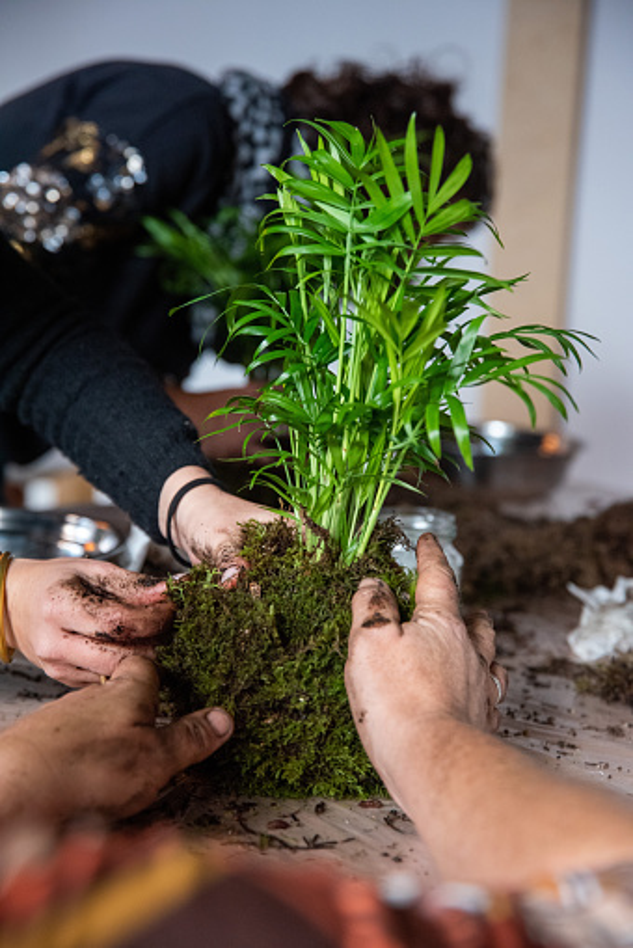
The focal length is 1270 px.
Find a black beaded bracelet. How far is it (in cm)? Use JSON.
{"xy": [174, 511], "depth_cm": 89.1}
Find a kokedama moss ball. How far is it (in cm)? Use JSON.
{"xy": [278, 663], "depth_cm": 72.8}
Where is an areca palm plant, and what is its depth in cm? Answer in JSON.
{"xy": [377, 328], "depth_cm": 68.2}
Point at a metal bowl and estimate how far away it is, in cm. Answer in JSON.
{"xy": [512, 460], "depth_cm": 147.0}
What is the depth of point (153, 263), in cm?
135.4
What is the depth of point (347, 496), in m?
0.759
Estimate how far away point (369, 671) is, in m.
0.686
